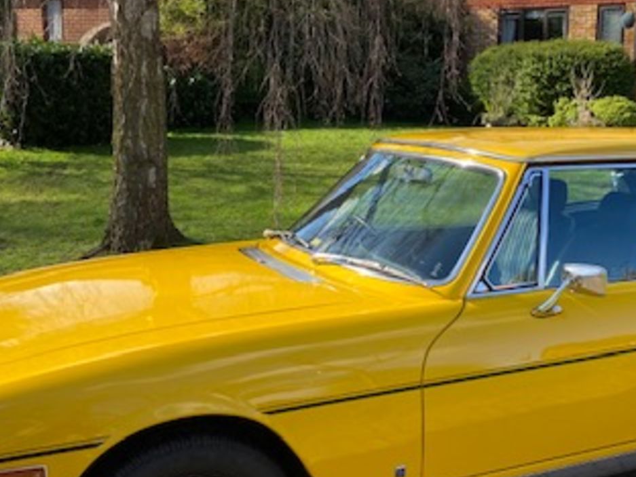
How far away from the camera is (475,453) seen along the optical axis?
314cm

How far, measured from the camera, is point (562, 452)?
10.8 feet

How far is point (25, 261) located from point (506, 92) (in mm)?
12962

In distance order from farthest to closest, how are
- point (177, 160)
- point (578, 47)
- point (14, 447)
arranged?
point (578, 47)
point (177, 160)
point (14, 447)

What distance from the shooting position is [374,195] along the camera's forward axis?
3938 millimetres

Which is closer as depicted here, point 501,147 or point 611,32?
point 501,147

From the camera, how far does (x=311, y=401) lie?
2.89m

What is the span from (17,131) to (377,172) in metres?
11.6

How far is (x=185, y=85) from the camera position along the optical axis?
57.9 feet

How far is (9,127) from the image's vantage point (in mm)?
14617

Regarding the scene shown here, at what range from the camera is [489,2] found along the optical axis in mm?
23633

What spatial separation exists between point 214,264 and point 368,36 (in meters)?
3.79

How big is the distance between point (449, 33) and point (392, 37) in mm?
464

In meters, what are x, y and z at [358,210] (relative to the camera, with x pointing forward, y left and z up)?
(3.93, -0.17, 0.11)

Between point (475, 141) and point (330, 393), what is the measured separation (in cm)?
135

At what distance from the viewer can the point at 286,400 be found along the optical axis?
2.87 metres

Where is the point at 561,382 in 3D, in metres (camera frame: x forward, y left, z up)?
(3.22, -0.85, -0.50)

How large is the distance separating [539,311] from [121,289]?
5.03 feet

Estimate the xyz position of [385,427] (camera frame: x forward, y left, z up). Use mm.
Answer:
(2994, -218, -604)

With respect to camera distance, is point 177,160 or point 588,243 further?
point 177,160

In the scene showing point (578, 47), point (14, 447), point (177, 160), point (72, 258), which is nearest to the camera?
point (14, 447)

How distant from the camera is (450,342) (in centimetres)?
307
